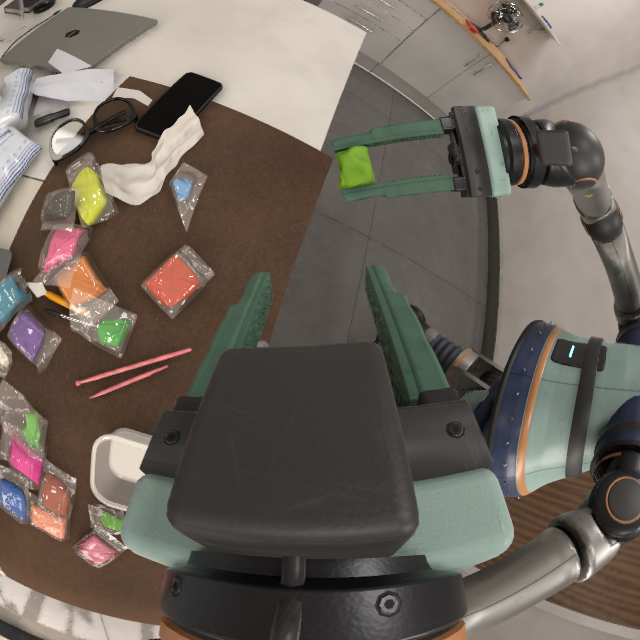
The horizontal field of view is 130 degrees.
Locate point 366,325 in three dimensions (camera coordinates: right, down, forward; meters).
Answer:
(0.223, 0.026, 1.338)

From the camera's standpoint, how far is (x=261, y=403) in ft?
0.131

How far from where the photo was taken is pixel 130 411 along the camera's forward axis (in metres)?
0.268

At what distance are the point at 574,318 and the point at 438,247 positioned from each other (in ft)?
3.286

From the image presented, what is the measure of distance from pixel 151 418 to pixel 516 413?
20.16 inches

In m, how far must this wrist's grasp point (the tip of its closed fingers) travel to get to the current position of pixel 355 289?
1.173

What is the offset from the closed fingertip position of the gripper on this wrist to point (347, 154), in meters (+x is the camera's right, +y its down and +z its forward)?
(0.024, -0.113, 0.037)

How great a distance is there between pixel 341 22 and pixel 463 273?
1654 mm

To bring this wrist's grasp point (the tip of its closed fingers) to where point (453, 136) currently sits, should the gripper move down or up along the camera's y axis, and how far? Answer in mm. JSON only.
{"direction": "up", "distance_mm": 139}

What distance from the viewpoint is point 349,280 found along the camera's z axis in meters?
1.309

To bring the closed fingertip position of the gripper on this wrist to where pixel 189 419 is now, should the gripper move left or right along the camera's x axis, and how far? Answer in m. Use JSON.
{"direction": "left", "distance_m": 0.032}

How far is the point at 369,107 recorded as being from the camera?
4.858 feet

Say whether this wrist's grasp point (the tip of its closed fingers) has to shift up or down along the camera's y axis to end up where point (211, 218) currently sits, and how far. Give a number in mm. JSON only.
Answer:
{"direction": "up", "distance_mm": 106}

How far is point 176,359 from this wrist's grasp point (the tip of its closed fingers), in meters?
0.225

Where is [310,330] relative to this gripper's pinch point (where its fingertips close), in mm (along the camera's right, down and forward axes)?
(-40, 68, 1038)

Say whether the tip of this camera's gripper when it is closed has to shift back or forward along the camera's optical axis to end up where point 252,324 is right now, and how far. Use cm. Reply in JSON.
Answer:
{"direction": "back", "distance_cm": 4.4}

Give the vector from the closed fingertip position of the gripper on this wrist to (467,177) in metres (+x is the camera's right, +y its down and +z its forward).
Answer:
(0.123, -0.094, 0.023)

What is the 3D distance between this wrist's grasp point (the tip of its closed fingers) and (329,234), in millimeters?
1171

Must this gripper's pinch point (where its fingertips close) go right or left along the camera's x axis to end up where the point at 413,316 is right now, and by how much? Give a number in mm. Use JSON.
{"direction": "right", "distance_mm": 40}

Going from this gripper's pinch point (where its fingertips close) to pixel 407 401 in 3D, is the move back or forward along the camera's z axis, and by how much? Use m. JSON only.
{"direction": "back", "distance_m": 0.087}
